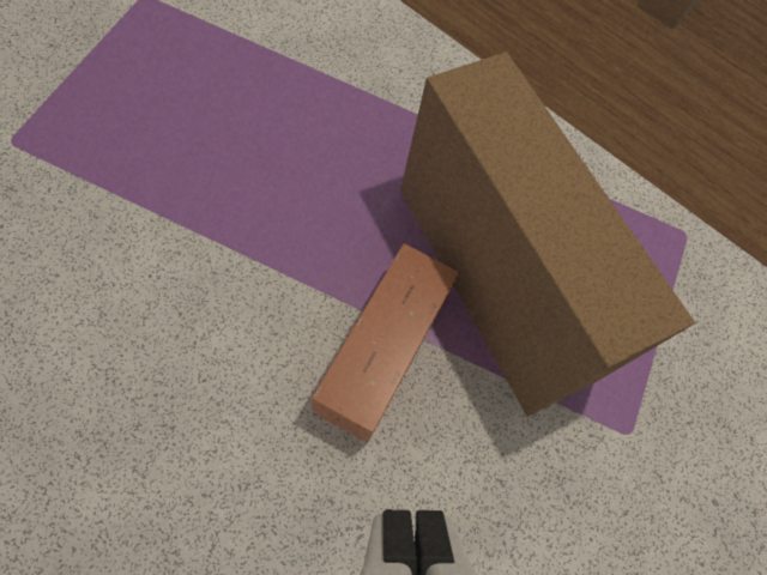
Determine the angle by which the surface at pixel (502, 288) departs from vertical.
0°
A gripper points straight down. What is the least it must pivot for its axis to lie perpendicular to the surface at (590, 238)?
0°
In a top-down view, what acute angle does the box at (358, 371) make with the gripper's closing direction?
63°
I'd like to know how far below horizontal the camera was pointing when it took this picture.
66°
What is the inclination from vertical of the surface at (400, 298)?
90°
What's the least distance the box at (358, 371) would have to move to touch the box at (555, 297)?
0.8cm
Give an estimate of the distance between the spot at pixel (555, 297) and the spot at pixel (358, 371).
16.1cm
